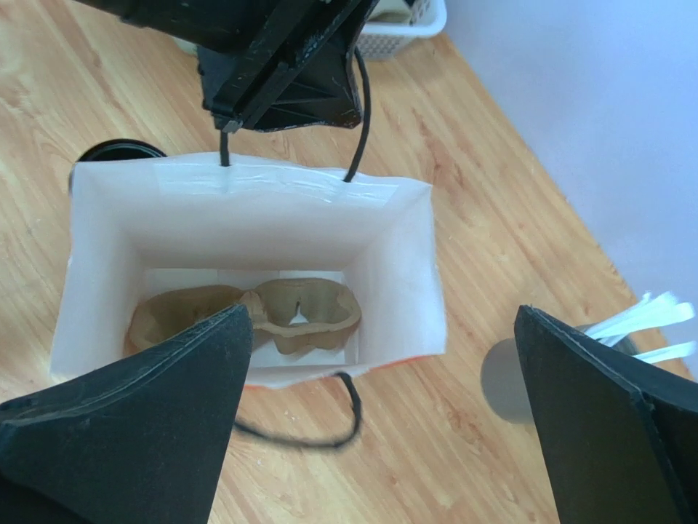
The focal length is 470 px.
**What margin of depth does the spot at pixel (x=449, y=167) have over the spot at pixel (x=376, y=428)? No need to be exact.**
11cm.

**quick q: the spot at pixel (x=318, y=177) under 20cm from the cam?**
No.

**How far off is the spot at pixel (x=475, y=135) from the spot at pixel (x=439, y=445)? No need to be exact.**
42cm.

